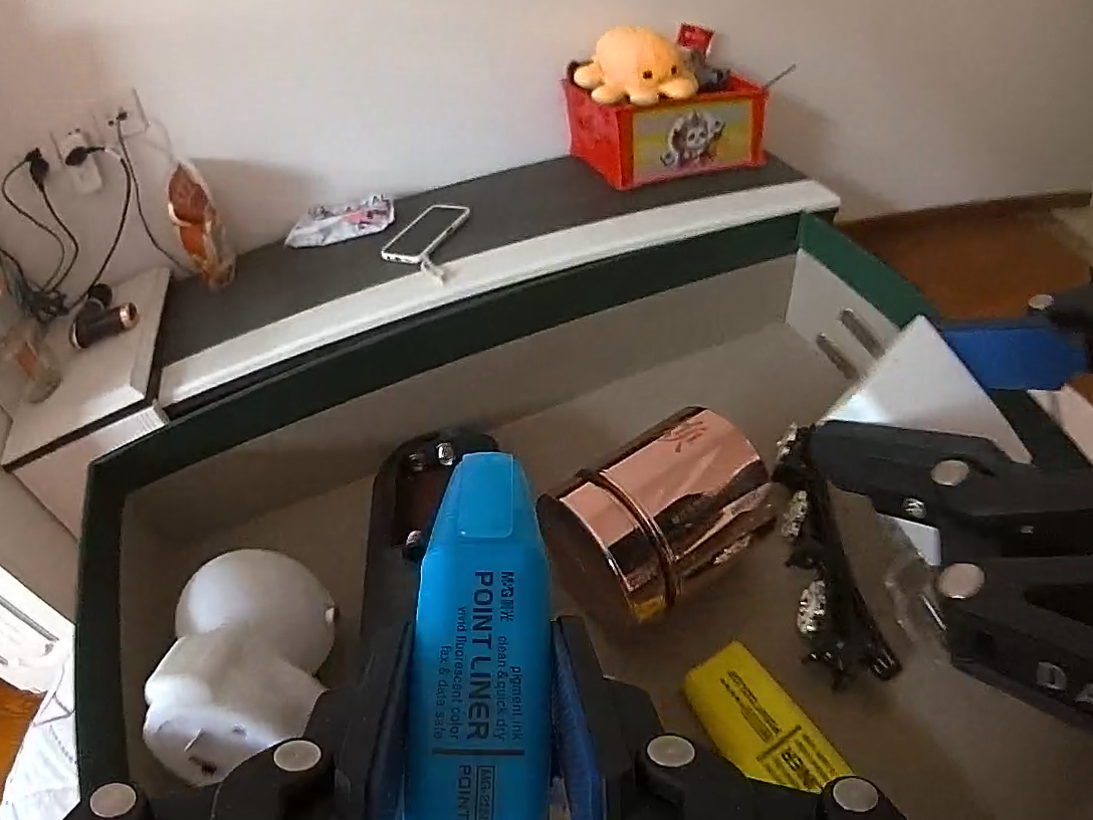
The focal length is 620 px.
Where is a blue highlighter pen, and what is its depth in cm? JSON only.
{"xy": [481, 639], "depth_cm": 10.6}
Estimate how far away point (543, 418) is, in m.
0.225
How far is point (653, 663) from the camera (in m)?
0.161
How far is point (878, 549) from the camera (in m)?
0.166
